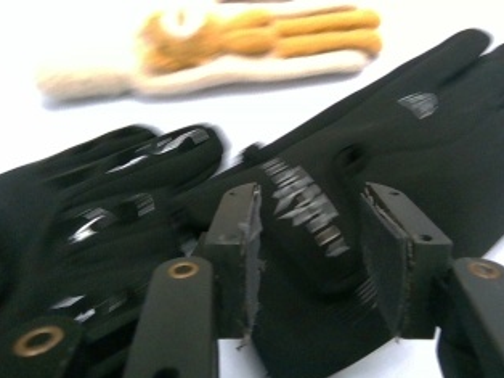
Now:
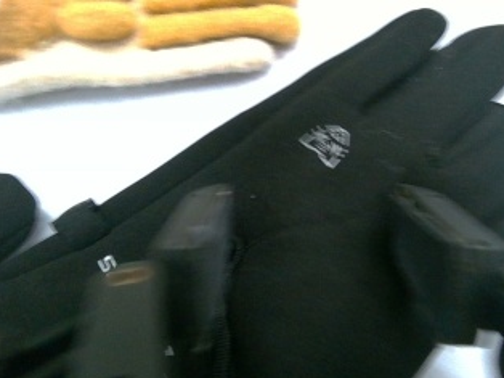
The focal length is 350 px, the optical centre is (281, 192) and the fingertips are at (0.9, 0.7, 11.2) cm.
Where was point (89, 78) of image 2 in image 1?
[245, 76]
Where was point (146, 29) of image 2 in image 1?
[281, 46]
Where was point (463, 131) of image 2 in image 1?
out of view
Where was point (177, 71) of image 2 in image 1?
[303, 71]
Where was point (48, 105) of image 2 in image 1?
[216, 95]
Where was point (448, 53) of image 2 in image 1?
[495, 54]
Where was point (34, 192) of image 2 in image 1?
[228, 138]
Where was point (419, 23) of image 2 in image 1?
[472, 37]
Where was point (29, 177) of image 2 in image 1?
[225, 130]
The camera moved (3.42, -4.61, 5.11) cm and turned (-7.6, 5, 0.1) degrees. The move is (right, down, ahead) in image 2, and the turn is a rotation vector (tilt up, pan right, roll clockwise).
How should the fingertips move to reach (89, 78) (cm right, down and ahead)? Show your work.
In image 1: (245, 76)
Lens distortion: small
Without the rotation = (245, 76) rotated by (7.6, -5, -0.1) degrees = (211, 20)
Parallax in x = 211 - 89 = 122 px
Pixels from centre = 211 - 281 = -70 px
Depth = (focal length * move right - pixels from centre * move ahead) / parallax = (350 * 3.42 - (-70) * 5.11) / 122 = (1197 - (-357.7)) / 122 = 1554.7 / 122 = 12.7 cm
Right of the camera = (x - centre x) * depth / focal length = (89 - 281) * 12.7 / 350 = -7.0 cm
Down from the camera = (y - centre y) * depth / focal length = (78 - 192) * 12.7 / 350 = -4.1 cm
From the fingertips = (right, down, depth) - fingertips = (-7.0, -4.1, 12.7) - (0.9, 0.7, 11.2) = (-7.9, -4.8, 1.5) cm
Would the fingertips close on that exact spot? no
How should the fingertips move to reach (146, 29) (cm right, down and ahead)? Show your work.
In image 1: (281, 46)
Lens distortion: small
Without the rotation = (281, 46) rotated by (7.6, -5, -0.1) degrees = (249, -13)
Parallax in x = 249 - 146 = 103 px
Pixels from centre = 249 - 281 = -32 px
Depth = (focal length * move right - pixels from centre * move ahead) / parallax = (350 * 3.42 - (-32) * 5.11) / 103 = (1197 - (-163.52)) / 103 = 1360.52 / 103 = 13.2 cm
Right of the camera = (x - centre x) * depth / focal length = (146 - 281) * 13.2 / 350 = -5.1 cm
Down from the camera = (y - centre y) * depth / focal length = (29 - 192) * 13.2 / 350 = -6.1 cm
From the fingertips = (right, down, depth) - fingertips = (-5.1, -6.1, 13.2) - (0.9, 0.7, 11.2) = (-6.0, -6.8, 2.0) cm
Would the fingertips close on that exact spot? no
